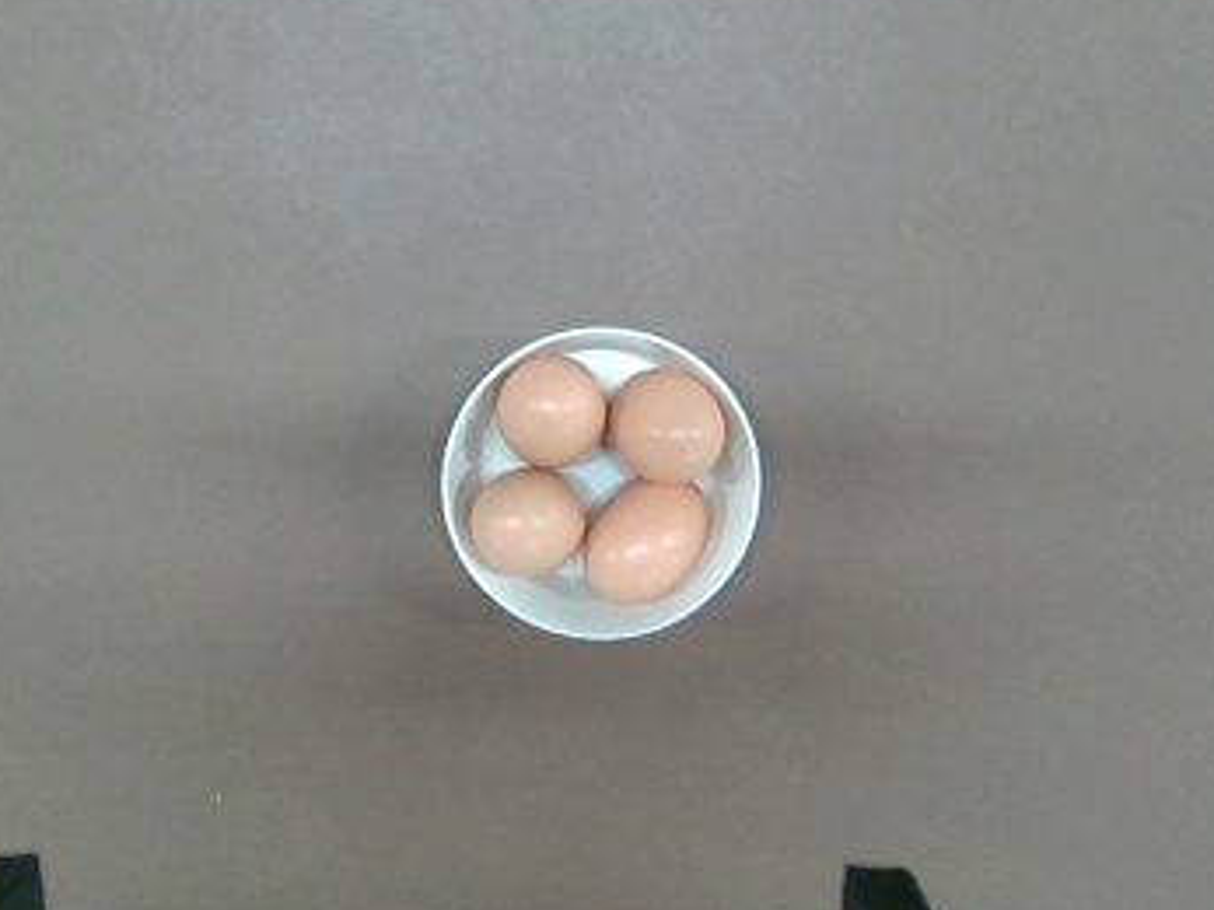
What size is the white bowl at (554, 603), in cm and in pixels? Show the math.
True span ~ 12.0 cm
Edges: (442, 484), (760, 484)
Span in pixels = 760 - 442 = 318 px
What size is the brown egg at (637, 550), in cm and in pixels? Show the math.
True span ~ 5.4 cm
Edges: (596, 593), (697, 491)
Span in pixels = sqrt((697 - 596)**2 + (593 - 491)**2) = 144 px
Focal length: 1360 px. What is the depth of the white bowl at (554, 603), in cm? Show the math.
Distance from the camera = focal length * true span / span in pixels = 1360 * 12.0 / 318 = 51.3 cm
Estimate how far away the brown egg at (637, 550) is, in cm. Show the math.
Distance from the camera = focal length * true span / span in pixels = 1360 * 5.4 / 144 = 51.0 cm
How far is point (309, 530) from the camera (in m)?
0.55
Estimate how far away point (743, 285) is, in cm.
53.9
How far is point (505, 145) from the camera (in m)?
0.53
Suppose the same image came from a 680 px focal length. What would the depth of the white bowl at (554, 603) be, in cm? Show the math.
Distance from the camera = focal length * true span / span in pixels = 680 * 12.0 / 318 = 25.7 cm
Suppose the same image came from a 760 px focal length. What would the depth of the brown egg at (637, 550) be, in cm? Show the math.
Distance from the camera = focal length * true span / span in pixels = 760 * 5.4 / 144 = 28.5 cm
